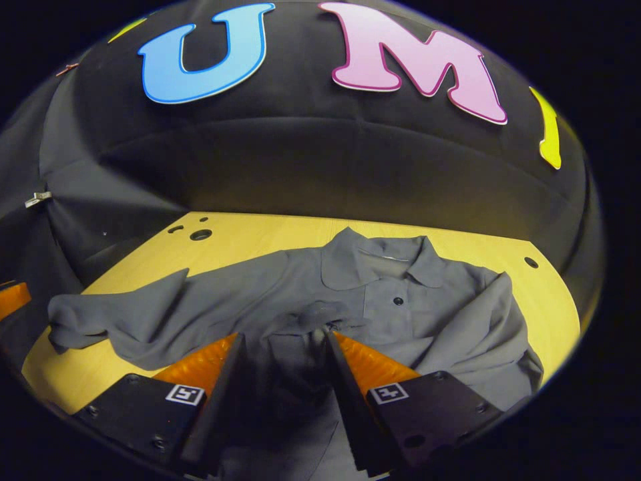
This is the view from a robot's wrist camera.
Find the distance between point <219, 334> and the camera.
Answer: 20.7 cm.
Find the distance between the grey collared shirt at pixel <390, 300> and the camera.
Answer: 29.4 cm.
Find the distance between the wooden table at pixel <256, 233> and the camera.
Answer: 45.0 cm.
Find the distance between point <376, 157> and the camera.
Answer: 37.7 cm.
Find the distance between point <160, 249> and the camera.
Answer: 38.0 cm.
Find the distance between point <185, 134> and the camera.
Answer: 33.4 cm.
